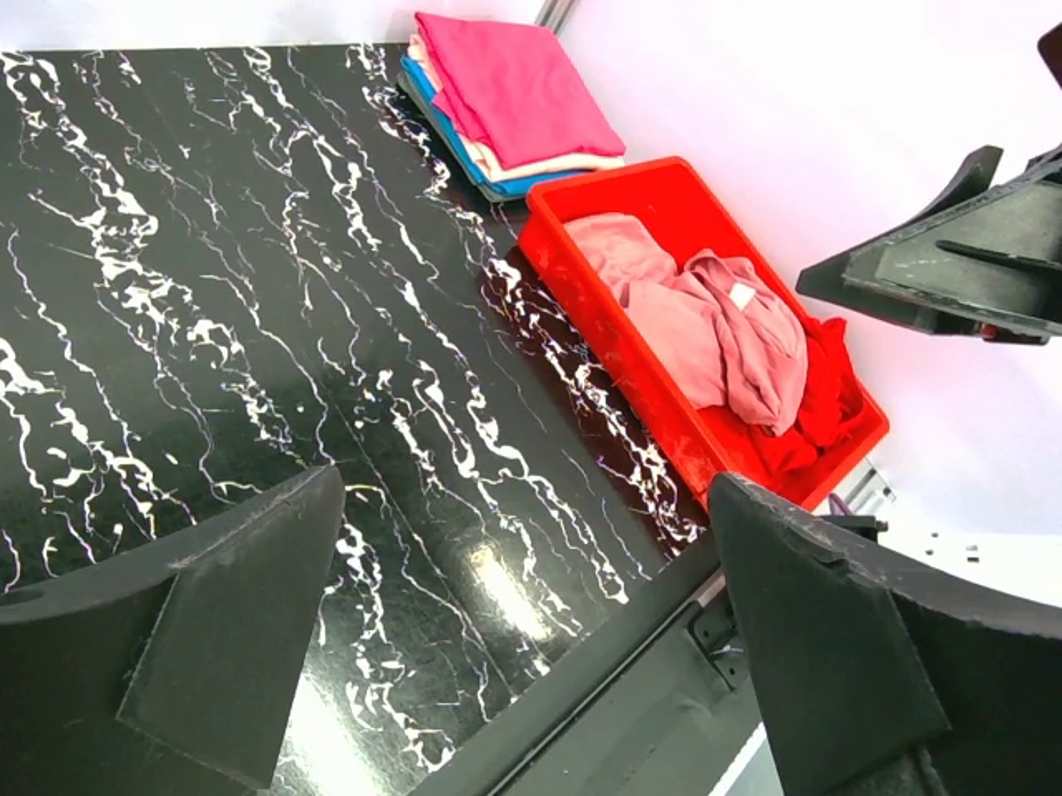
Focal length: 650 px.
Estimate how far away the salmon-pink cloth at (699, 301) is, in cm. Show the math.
Real size ≈ 31.1 cm
Opposite edges: (638, 220), (792, 425)
Size in pixels = √((792 - 638)² + (425 - 220)²) = 256 px
Distance = focal length · real size / size in pixels = 650 · 31.1 / 256 = 79.0 cm
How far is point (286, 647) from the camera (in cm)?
11.8
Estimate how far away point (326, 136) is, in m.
0.684
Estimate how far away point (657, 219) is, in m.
0.864
